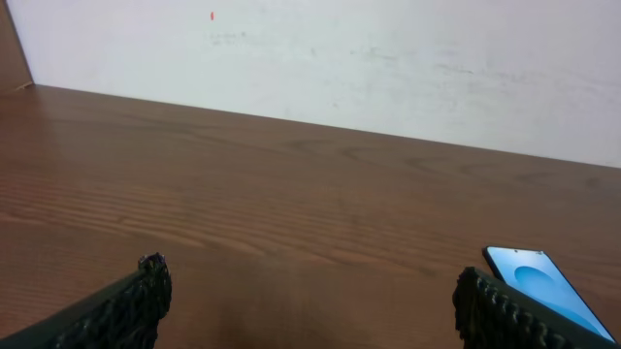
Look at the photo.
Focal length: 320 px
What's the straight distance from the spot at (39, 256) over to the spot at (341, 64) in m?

0.486

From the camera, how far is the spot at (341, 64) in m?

0.556

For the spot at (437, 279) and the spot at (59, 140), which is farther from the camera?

spot at (59, 140)

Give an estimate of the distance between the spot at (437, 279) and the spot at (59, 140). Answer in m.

0.535

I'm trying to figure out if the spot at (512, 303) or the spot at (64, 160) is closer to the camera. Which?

spot at (512, 303)

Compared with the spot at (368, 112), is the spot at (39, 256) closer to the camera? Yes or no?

yes

